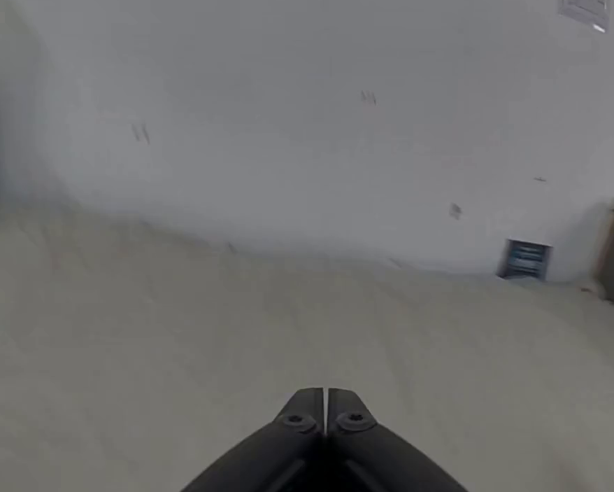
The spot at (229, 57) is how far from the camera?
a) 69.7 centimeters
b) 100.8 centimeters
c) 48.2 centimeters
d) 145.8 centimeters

b

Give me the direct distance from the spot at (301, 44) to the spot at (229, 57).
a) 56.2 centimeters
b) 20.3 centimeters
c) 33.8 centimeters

b

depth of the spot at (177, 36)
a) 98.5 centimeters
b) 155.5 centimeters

a

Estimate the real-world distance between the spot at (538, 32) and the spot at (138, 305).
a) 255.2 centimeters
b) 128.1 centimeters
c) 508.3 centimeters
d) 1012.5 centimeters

b

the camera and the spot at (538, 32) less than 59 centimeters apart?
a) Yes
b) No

b

